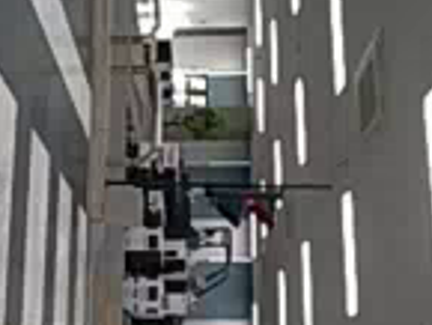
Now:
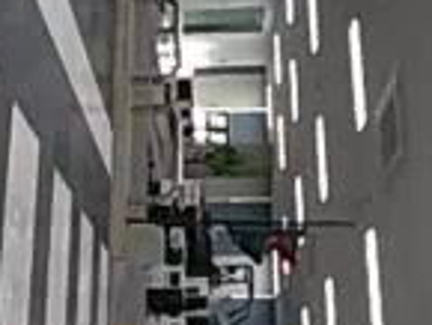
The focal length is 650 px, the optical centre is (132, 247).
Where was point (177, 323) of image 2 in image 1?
[155, 285]
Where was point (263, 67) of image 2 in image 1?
[244, 28]
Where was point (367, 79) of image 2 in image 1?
[347, 42]
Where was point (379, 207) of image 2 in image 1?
[356, 170]
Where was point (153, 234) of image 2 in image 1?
[132, 195]
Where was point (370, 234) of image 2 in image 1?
[347, 196]
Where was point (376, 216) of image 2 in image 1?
[353, 179]
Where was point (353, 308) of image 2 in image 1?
[328, 270]
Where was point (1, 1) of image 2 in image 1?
out of view
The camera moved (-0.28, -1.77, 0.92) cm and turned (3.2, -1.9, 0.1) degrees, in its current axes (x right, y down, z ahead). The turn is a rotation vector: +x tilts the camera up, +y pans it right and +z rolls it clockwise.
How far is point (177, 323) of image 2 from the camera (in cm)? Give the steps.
Same point in image 1: (155, 285)
Lens distortion: small
Corrected for the turn = (155, 285) rotated by (-3.2, 1.9, -0.1) degrees = (177, 322)
Disparity in y = 322 - 323 = -1 px, too small to triangulate
Estimated depth ~ 940.2 cm
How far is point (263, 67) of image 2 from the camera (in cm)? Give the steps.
Same point in image 1: (244, 28)
Lens distortion: small
Corrected for the turn = (244, 28) rotated by (-3.2, 1.9, -0.1) degrees = (264, 66)
Disparity in x = 264 - 263 = 1 px, too small to triangulate
Estimated depth ~ 1246.8 cm
